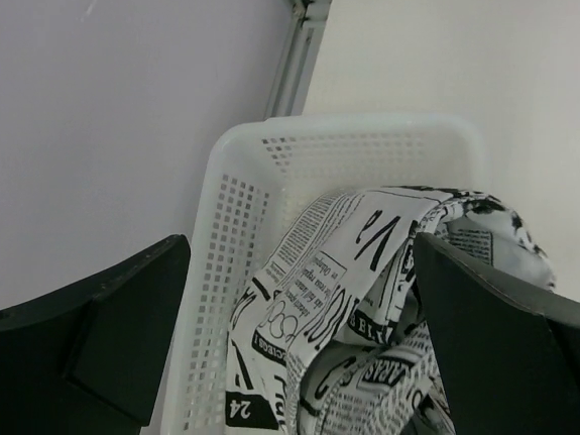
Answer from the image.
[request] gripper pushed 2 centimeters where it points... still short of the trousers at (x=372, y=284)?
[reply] Yep
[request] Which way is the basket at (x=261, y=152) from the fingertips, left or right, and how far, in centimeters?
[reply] 4.2 left
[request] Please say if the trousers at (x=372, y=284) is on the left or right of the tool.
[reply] right
